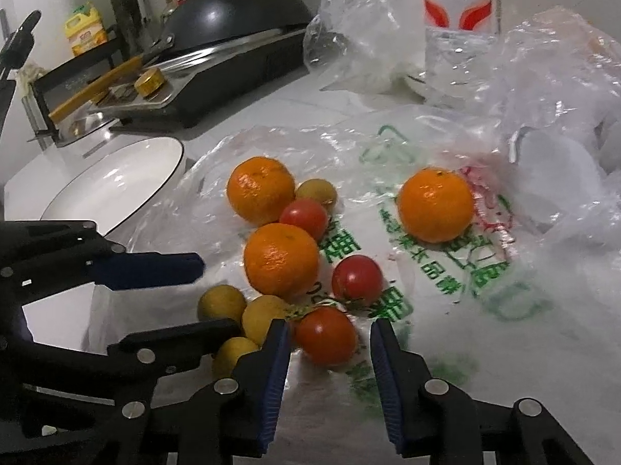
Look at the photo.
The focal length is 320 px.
Measuring horizontal pixel position from the image's left edge, is the red tomato at (358,277) nearer to that edge than the yellow-green fruit at (221,370)?
A) no
B) yes

A

Which has fewer pixel columns between it and the image's left edge: the yellow-green fruit at (221,370) or the red tomato at (358,277)?
A) the red tomato
B) the yellow-green fruit

B

A scanner reads this picture one horizontal line at a time, beginning with the bottom line. Which of the yellow-green fruit at (221,370) or the red tomato at (358,277) does it reach first?
A) the red tomato
B) the yellow-green fruit

B

Suppose the image is a map with north at the top. Is the yellow-green fruit at (221,370) north of the red tomato at (358,277)?
A) no
B) yes

A

In an unaltered print of this photo, which half, left or right, should you tell a friend to check for the part of the white plate at (110,194)?
A) right
B) left

B

